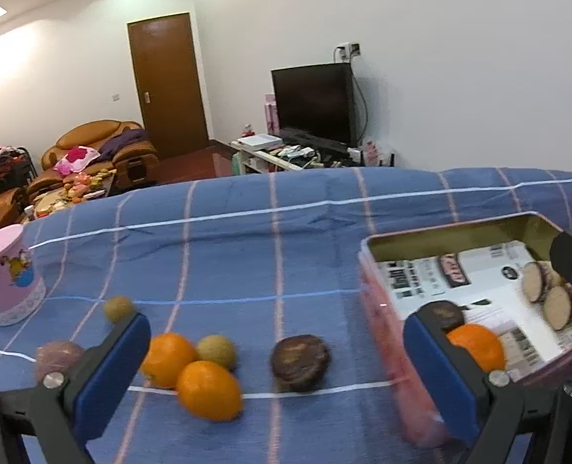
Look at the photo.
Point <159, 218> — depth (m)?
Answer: 0.308 m
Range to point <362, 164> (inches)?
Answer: 54.8 in
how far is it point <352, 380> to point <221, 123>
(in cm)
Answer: 401.0 cm
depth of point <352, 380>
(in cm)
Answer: 17.3 cm
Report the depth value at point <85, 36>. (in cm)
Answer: 277.6 cm
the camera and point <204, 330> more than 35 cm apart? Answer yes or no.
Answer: No
